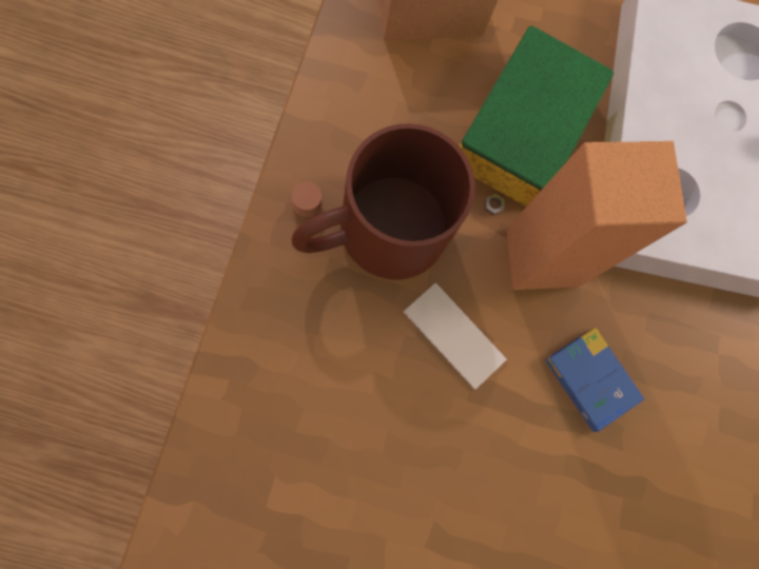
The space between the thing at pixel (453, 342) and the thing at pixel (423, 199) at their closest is 1.1 cm.
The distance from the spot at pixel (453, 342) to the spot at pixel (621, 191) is 16.6 cm.
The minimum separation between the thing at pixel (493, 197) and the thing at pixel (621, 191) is 1.3 cm.
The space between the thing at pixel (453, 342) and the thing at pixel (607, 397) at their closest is 2.7 cm.
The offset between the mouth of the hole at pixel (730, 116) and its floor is 0.4 cm.
